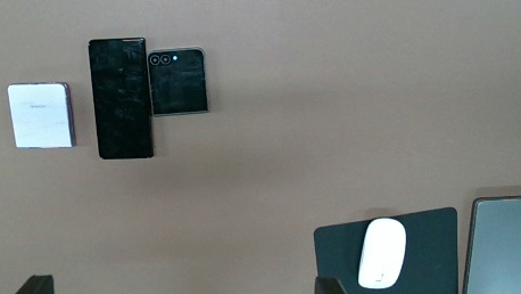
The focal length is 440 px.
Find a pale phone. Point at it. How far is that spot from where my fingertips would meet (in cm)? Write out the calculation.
Where the fingertips would meet: pixel (185, 287), depth ≈ 16.4 cm
Pale phone: pixel (41, 115), depth ≈ 56.4 cm
Ahead = object depth - fingertip depth = 56.4 - 16.4 = 40.0 cm
Right of the fingertips ≈ -20.9 cm
Down from the fingertips ≈ -6.8 cm
Straight-line distance = √(ahead² + right² + down²) = √(40.0² + (-20.9)² + (-6.8)²) = 45.6 cm
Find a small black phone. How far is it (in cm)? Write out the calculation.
Position in the image: (178, 83)
Opposite edges: (175, 49), (180, 115)
Size in the image = √((180 - 175)² + (115 - 49)²) = 66 px
Actual size ≈ 8.5 cm
Depth = focal length · actual size / size in the image = 440 · 8.5 / 66 = 56.7 cm
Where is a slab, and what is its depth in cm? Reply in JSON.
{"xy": [121, 98], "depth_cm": 56.7}
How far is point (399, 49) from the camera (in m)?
0.564
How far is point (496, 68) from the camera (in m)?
0.571
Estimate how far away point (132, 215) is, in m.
0.619
